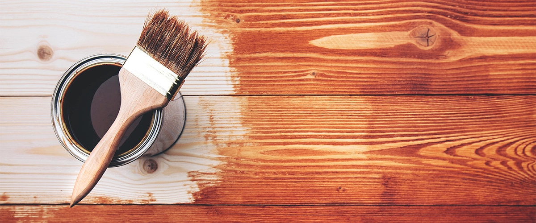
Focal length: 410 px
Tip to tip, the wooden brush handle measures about 12.9cm.
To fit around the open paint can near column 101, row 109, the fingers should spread 11.5cm.
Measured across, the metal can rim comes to 10.9cm.
